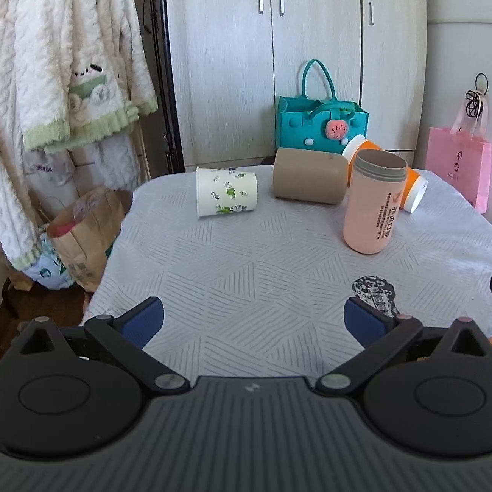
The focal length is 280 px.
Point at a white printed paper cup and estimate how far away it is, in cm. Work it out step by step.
Position in the image: (224, 192)
Edges: (196, 192), (257, 191)
Size in pixels = √((257 − 196)² + (192 − 191)²) = 61 px
Real size ≈ 8.0 cm
Depth = focal length × real size ÷ size in pixels = 280 × 8.0 ÷ 61 = 36.7 cm
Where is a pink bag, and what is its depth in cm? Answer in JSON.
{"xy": [458, 156], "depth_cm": 80.3}
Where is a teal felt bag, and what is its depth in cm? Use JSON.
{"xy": [302, 118], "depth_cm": 79.2}
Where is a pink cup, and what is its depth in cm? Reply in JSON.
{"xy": [378, 178], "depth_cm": 25.7}
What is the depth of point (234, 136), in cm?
99.3
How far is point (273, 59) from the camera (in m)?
0.85
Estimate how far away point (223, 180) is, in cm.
36.6
